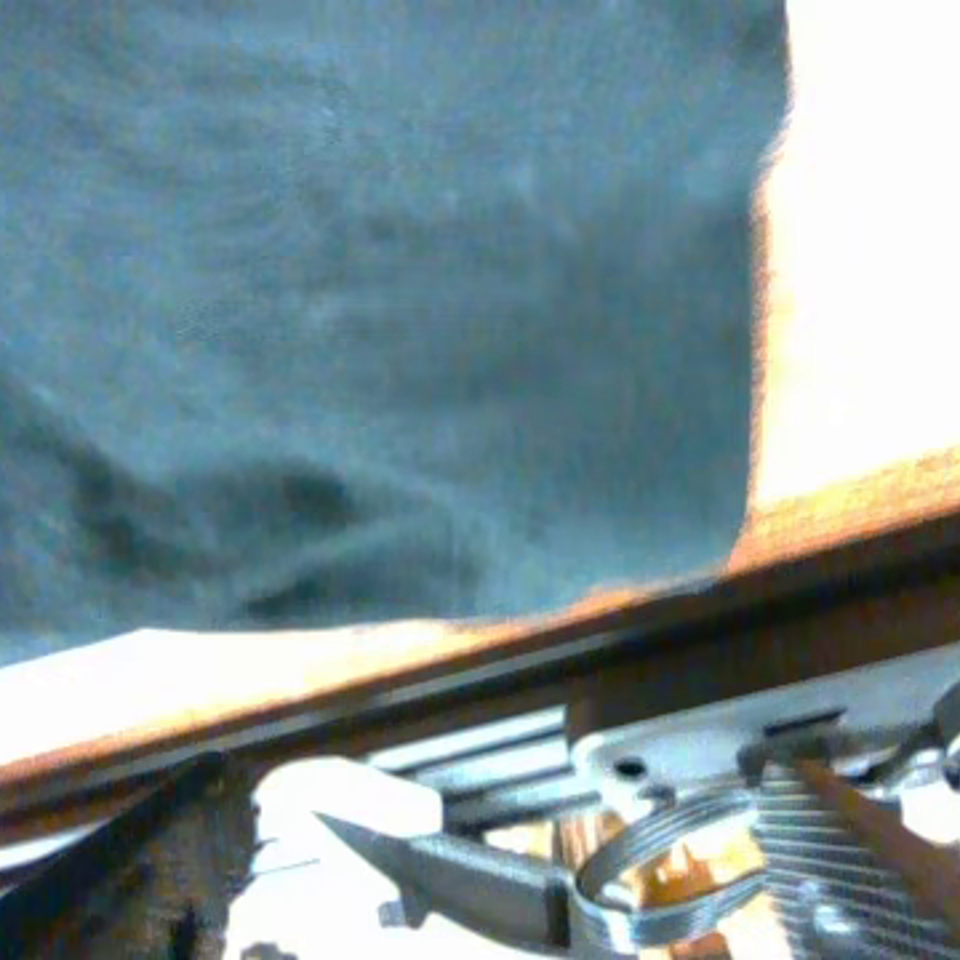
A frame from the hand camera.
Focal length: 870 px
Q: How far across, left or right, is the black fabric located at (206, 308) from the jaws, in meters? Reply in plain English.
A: The left-right offset of the black fabric located at (206, 308) with respect to the end effector is 0.040 meters to the left.
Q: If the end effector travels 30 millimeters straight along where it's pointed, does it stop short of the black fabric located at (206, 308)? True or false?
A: True
